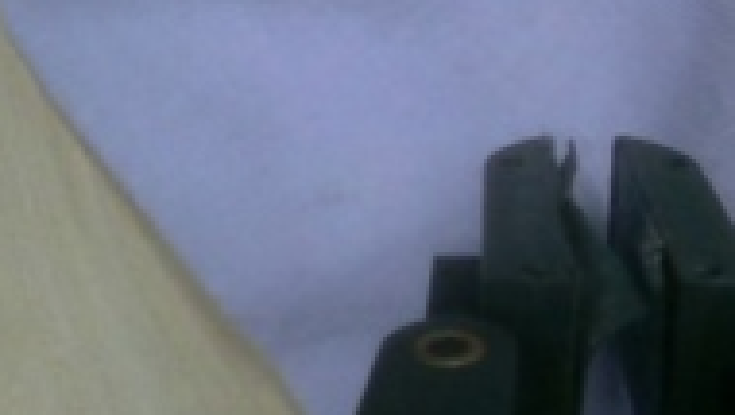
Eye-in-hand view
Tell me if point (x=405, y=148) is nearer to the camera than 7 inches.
yep
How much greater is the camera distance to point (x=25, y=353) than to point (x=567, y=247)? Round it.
2 inches
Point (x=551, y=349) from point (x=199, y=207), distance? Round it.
3 inches
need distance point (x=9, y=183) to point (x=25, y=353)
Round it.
1 inch
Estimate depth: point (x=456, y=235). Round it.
4 inches
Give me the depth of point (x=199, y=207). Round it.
5 inches
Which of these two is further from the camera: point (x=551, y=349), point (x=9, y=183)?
point (x=9, y=183)
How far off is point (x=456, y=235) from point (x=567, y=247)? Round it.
1 inch
